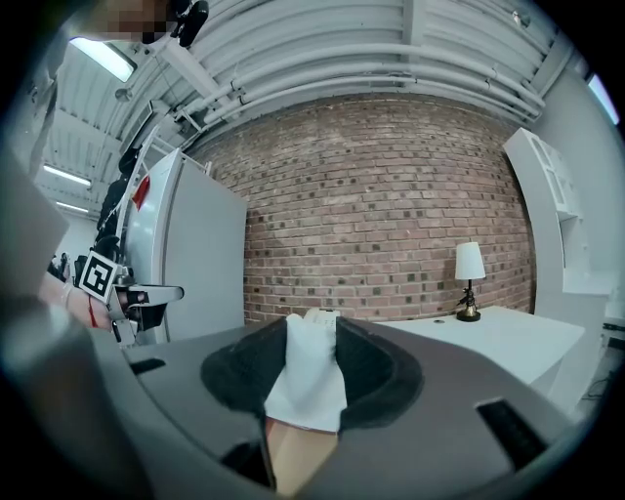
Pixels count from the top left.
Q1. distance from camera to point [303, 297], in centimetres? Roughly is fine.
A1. About 82 centimetres

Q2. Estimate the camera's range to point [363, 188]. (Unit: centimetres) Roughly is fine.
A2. About 81 centimetres

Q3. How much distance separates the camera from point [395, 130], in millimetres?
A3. About 802 millimetres

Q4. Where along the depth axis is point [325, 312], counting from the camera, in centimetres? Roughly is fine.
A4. About 71 centimetres

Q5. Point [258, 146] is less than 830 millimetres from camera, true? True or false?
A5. False

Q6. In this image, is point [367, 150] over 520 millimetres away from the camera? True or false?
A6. True

